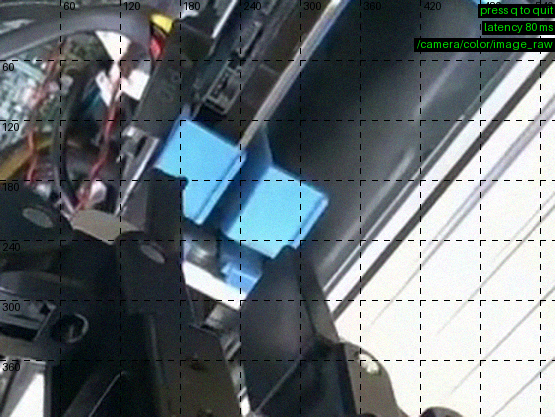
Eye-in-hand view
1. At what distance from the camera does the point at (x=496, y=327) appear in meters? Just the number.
0.421
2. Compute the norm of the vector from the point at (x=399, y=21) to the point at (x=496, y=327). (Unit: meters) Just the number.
0.218
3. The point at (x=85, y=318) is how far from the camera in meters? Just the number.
0.103
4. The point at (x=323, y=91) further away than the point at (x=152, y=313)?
Yes.
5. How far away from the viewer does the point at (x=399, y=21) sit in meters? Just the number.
0.278
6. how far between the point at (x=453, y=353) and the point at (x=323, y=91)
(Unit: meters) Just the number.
0.201
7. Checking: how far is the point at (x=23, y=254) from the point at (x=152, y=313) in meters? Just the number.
0.021
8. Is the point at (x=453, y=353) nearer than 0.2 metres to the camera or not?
No.
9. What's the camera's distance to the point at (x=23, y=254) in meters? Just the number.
0.098
